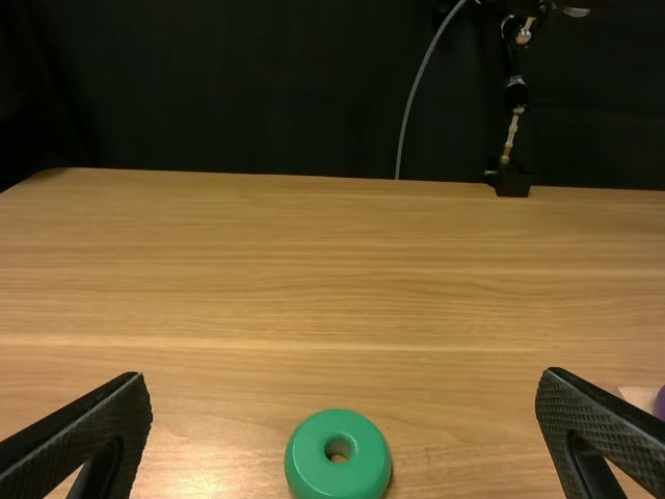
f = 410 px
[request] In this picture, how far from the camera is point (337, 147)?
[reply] 685 mm
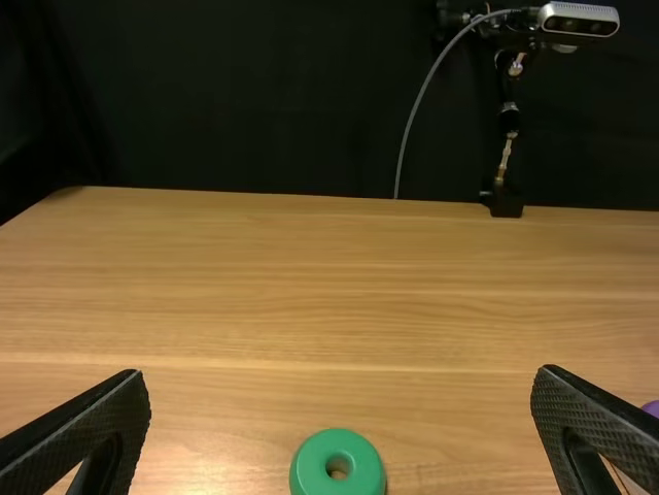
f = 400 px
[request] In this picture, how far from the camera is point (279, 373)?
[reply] 323 mm
